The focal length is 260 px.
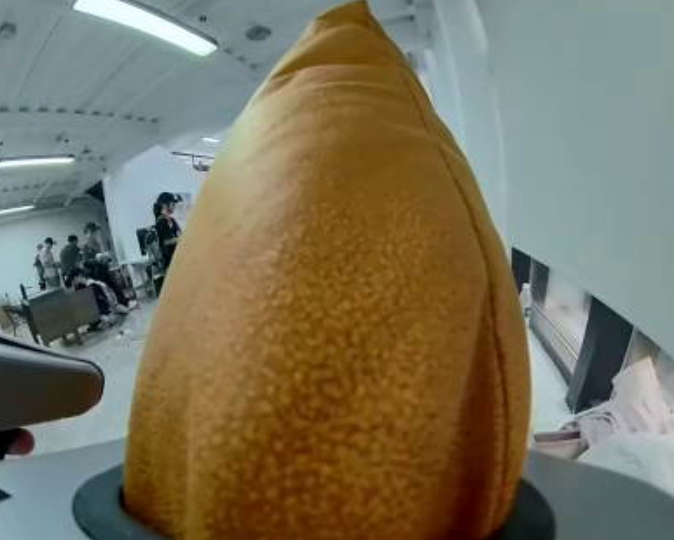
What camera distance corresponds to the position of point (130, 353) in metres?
2.049

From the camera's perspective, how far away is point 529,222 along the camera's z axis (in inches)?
41.78

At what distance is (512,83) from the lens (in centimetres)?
100.6

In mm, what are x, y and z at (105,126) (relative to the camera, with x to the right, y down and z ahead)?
(-3241, -2177, 2750)

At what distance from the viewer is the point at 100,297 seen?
8.713 ft

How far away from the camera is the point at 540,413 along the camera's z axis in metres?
0.647

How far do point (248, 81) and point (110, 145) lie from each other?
264.6 centimetres

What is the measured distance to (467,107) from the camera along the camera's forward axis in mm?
1393

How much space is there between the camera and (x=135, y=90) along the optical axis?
2.339 meters

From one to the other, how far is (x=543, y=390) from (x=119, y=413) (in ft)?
7.492

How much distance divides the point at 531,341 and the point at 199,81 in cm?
398.6

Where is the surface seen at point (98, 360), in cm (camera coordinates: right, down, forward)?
(-236.8, 87.4, 191.6)

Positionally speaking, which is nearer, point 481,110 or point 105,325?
point 481,110

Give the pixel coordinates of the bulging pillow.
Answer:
[332, 353]

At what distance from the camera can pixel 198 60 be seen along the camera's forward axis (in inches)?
89.22

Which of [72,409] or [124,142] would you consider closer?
[72,409]

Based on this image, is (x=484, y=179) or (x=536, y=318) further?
(x=484, y=179)

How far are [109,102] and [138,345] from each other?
3044 millimetres
